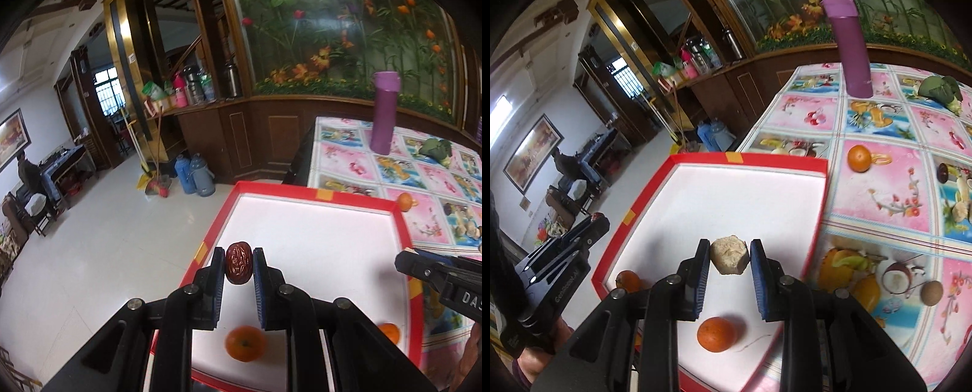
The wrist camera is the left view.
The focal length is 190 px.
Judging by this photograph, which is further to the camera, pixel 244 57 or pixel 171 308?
pixel 244 57

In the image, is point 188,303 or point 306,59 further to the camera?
point 306,59

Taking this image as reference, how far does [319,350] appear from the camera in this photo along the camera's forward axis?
0.041 m

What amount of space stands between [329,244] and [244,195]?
0.495 ft

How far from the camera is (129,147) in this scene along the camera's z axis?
128.64 inches

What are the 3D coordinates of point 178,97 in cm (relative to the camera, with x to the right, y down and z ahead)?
(-53.7, -86.9, 143.5)

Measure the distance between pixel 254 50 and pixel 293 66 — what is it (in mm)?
322

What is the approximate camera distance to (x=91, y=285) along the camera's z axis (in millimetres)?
1033

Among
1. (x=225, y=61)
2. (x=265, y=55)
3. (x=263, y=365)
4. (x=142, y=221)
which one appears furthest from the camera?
(x=142, y=221)

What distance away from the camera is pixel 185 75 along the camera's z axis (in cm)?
141.7

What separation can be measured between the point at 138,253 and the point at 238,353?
4.675ft

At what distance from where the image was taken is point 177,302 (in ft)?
0.217

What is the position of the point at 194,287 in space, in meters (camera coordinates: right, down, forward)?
(-0.021, 0.041, 0.077)

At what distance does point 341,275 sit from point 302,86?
1319 mm

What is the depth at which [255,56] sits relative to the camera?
1.130 m

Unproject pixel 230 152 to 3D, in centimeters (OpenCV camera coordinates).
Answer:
(-8.9, -35.0, 151.1)

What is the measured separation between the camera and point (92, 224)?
5.470 ft

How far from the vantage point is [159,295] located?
0.970m

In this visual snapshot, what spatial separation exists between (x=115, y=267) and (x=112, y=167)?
246.4cm

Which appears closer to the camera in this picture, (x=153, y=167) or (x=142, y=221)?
(x=142, y=221)

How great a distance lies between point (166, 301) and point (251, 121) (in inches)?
58.33

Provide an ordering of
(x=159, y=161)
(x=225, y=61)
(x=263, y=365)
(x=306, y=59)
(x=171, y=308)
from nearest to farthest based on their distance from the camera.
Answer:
(x=171, y=308) < (x=263, y=365) < (x=306, y=59) < (x=225, y=61) < (x=159, y=161)

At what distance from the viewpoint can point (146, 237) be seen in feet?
4.544
